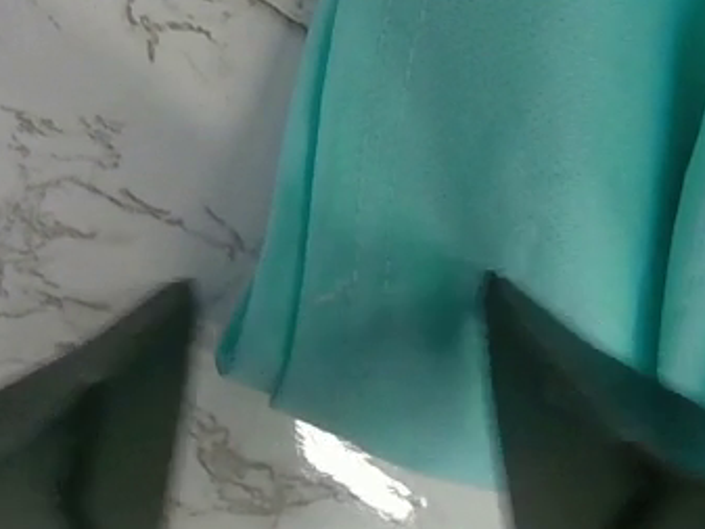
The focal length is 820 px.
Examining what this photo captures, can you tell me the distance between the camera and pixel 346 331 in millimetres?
142

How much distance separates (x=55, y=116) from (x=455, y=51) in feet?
0.228

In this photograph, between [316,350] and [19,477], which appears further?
[316,350]

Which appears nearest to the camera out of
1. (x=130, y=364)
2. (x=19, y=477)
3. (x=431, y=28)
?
(x=19, y=477)

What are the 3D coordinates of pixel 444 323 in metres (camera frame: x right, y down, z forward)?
(0.016, 0.010, 0.144)

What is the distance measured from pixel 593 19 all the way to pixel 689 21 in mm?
19

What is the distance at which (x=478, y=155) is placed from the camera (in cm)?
13.2

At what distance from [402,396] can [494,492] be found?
0.149ft

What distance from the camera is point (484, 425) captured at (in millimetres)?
157

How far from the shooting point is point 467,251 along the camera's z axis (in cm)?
13.8

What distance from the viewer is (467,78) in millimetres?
128

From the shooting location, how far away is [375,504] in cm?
17.6

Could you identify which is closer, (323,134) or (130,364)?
(130,364)

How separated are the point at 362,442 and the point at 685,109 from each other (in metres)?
0.083

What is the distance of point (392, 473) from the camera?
0.573 ft

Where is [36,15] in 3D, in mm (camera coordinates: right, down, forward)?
(-54, -42, 135)

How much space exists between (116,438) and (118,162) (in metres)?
0.061

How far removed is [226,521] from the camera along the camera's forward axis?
0.555 ft

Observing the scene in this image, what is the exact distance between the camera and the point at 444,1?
0.126 m

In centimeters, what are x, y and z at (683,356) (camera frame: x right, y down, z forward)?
(5.9, 1.6, 15.0)

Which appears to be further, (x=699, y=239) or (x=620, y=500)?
(x=699, y=239)

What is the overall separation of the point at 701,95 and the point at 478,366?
61mm

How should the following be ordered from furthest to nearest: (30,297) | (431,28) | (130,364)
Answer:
(30,297)
(431,28)
(130,364)
